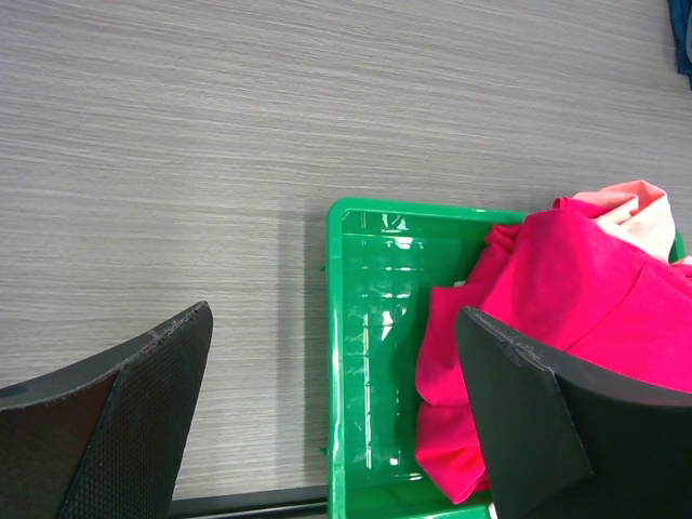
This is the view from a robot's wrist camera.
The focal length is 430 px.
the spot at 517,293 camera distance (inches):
12.7
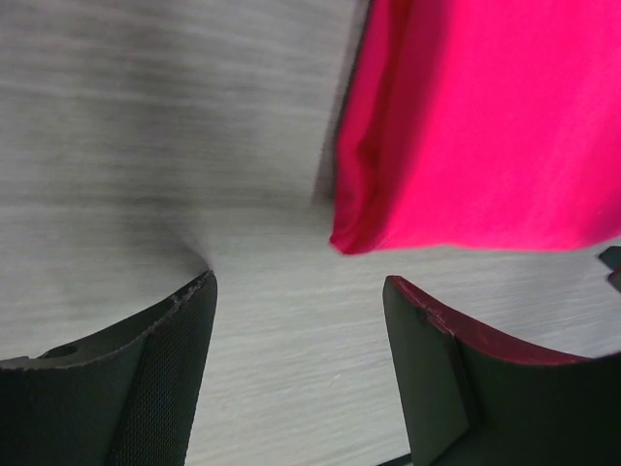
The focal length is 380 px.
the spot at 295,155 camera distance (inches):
5.6
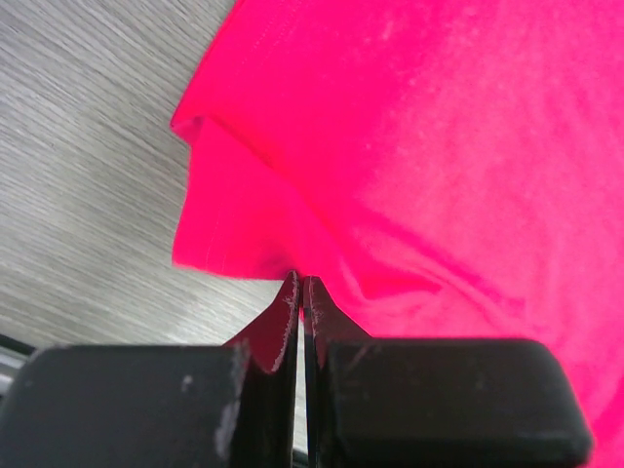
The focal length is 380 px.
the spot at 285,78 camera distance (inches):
7.4
